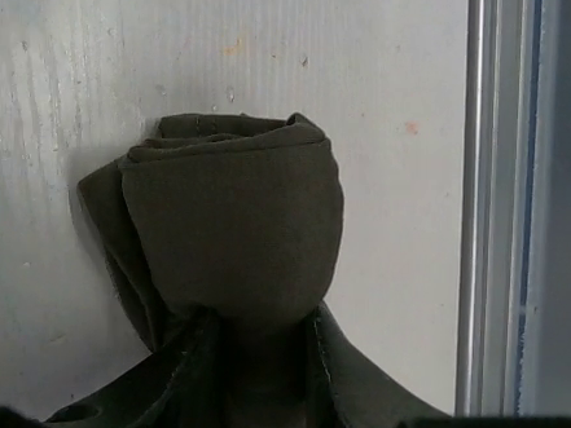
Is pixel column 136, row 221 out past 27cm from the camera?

no

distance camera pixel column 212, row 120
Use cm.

13.7cm

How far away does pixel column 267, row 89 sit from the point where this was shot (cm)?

17.5cm

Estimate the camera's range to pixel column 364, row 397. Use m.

0.078m

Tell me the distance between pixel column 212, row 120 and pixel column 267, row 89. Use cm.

4.4cm

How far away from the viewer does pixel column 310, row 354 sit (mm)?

104mm

